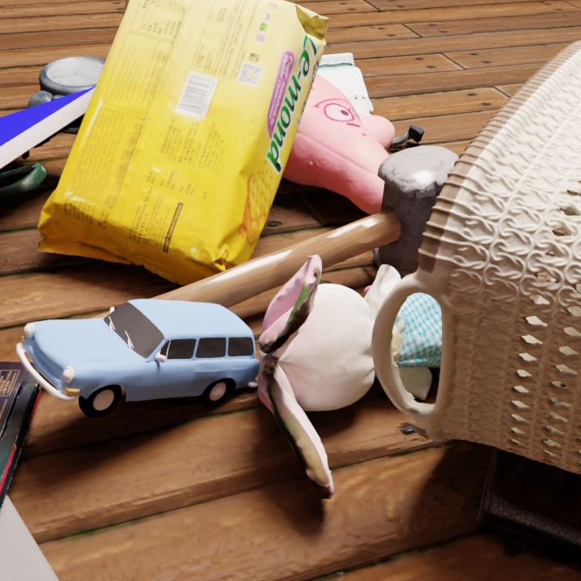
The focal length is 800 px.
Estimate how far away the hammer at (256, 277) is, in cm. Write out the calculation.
Edge pixels: (190, 301), (446, 147)
Actual size across the line of sight ≈ 20.8 cm
Size in the image = √((446 − 190)² + (301 − 147)²) = 299 px
Depth = focal length × actual size / size in the image = 800 × 20.8 / 299 = 55.7 cm
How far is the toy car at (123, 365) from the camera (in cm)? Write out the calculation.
Edge pixels: (23, 366), (254, 341)
Actual size across the line of sight ≈ 13.6 cm
Size in the image = √((254 − 23)² + (366 − 341)²) = 232 px
Depth = focal length × actual size / size in the image = 800 × 13.6 / 232 = 46.9 cm
